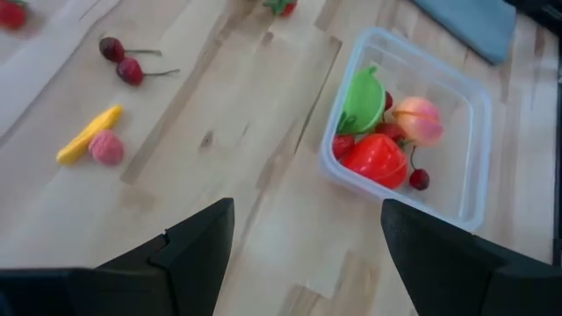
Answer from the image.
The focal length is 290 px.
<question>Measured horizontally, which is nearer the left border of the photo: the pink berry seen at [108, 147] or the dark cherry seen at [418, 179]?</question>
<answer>the pink berry</answer>
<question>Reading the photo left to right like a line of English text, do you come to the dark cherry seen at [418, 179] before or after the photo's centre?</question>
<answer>after</answer>
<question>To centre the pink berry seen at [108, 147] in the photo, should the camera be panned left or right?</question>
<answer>left</answer>
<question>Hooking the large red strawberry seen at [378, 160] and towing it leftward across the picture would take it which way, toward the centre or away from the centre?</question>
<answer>toward the centre</answer>
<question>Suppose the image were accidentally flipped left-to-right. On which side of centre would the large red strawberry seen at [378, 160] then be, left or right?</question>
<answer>left</answer>
